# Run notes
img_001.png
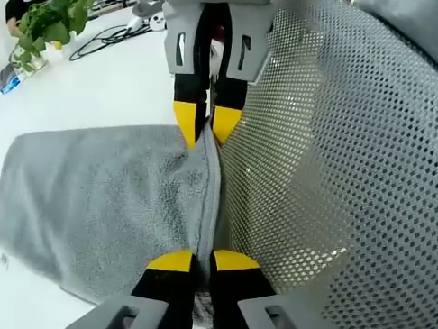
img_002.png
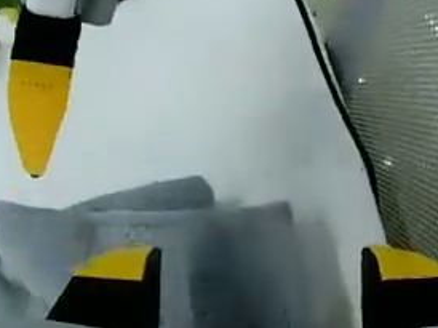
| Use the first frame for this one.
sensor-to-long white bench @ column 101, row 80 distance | 299 millimetres. |
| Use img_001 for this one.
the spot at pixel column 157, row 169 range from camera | 155 millimetres. |
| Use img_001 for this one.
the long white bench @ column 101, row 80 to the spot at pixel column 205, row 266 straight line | 375 millimetres. |
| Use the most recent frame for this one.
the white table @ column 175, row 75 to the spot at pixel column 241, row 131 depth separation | 71 millimetres. |
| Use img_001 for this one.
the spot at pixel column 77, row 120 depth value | 232 millimetres. |
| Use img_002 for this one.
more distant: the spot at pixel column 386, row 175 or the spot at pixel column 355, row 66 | The spot at pixel column 355, row 66. |
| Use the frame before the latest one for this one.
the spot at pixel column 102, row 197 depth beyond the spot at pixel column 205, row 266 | 43 millimetres. |
